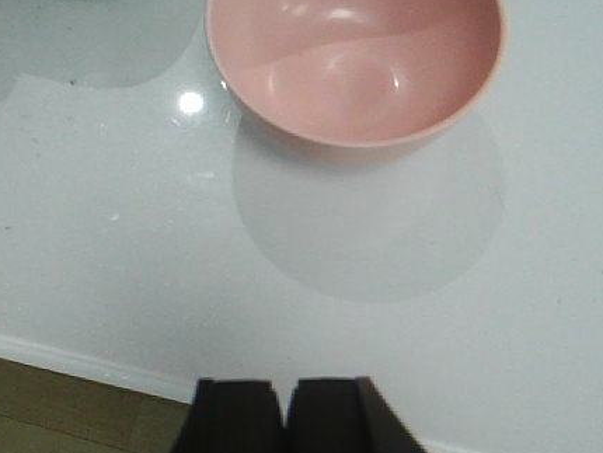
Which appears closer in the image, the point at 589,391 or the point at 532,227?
the point at 589,391

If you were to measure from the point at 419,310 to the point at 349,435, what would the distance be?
9.14 inches

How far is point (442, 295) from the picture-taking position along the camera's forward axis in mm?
326

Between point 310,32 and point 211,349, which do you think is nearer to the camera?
point 211,349

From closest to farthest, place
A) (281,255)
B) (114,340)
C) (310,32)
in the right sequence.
(114,340) → (281,255) → (310,32)

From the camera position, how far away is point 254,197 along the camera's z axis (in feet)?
1.125

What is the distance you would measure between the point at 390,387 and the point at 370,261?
61 mm

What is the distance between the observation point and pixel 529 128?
0.368 m

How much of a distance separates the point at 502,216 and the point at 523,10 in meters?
0.133

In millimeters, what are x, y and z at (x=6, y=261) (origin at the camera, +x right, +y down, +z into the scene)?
(-139, 16, 320)

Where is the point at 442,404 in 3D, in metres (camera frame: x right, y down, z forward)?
(0.061, 0.078, 0.303)

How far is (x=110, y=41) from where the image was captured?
14.86 inches

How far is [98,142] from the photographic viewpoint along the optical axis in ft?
1.150

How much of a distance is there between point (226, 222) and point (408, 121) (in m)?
0.103

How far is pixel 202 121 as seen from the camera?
0.360 meters

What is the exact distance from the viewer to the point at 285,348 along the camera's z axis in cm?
31.0

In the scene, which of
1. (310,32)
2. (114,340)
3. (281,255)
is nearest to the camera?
(114,340)

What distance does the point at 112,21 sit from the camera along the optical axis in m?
0.383

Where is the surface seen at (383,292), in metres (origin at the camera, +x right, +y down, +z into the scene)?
(0.038, 0.031, 0.325)

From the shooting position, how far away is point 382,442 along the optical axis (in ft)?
0.291

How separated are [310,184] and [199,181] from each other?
2.19 inches

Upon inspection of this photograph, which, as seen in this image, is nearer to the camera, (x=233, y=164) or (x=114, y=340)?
(x=114, y=340)

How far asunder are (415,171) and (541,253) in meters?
0.072
